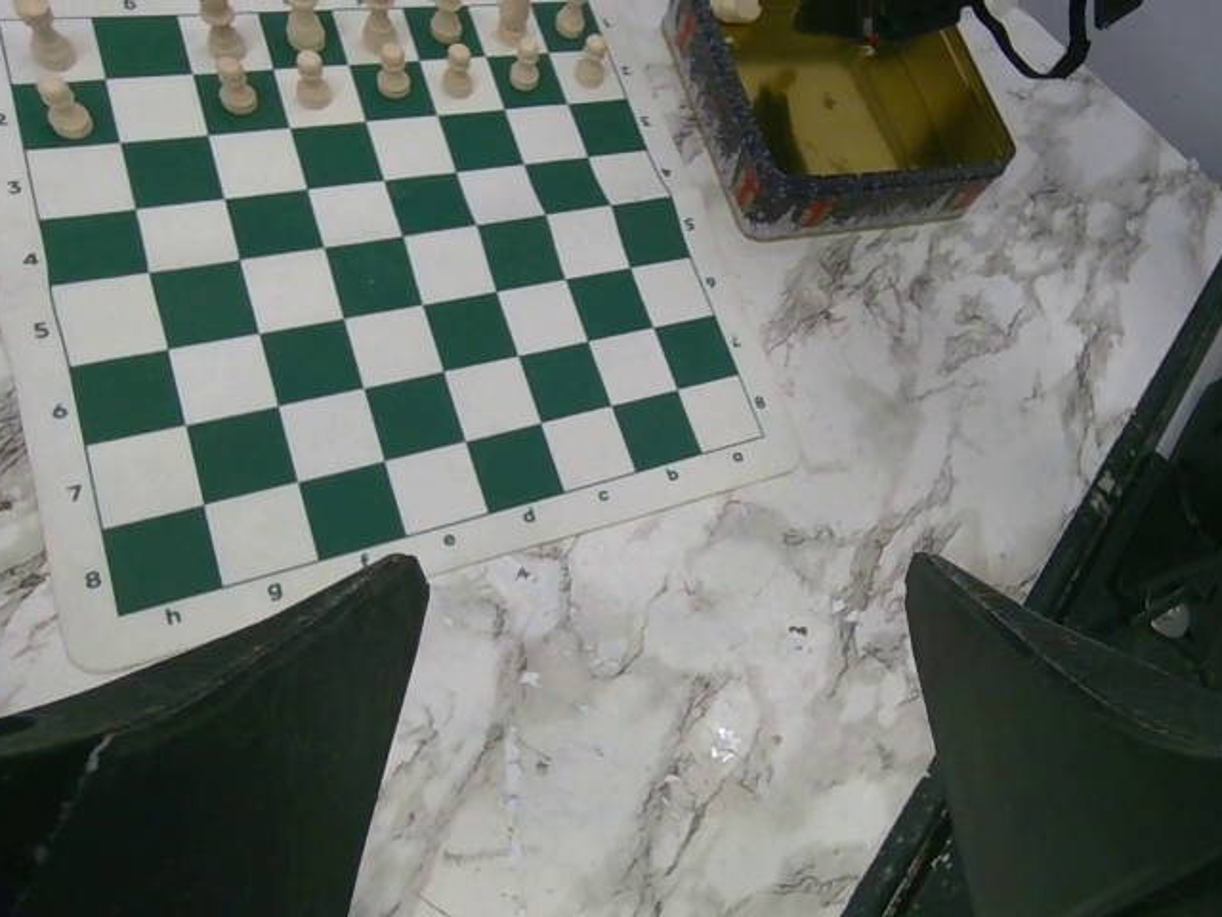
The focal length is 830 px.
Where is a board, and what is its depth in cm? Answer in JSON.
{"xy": [377, 335], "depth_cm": 39.3}
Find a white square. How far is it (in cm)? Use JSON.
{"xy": [146, 482], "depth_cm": 34.1}
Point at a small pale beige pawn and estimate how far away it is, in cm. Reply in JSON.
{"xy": [67, 115], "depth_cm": 37.5}
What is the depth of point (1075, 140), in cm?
60.7
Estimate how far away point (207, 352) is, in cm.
36.5
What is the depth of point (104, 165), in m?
0.379
